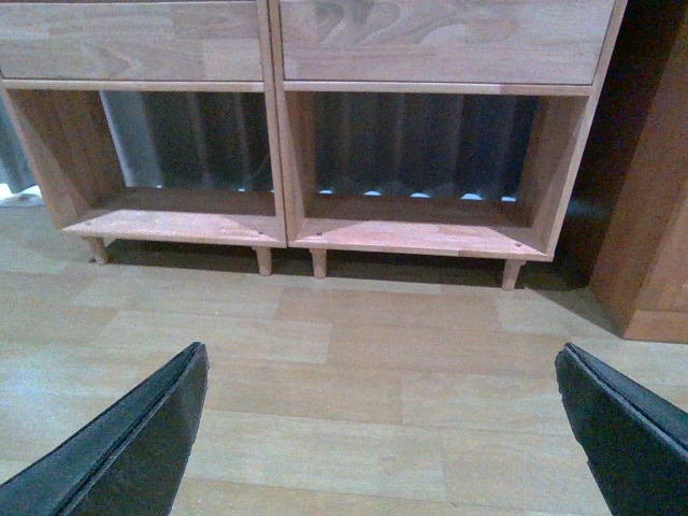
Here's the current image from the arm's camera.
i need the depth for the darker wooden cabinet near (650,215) Its depth is about 79.3 centimetres.
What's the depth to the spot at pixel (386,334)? It's about 91.7 centimetres away.
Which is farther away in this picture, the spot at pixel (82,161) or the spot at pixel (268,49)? The spot at pixel (82,161) is the farther one.
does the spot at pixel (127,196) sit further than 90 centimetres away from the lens yes
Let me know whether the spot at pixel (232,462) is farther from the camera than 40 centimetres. yes
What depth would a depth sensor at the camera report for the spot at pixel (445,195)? 117.9 centimetres.
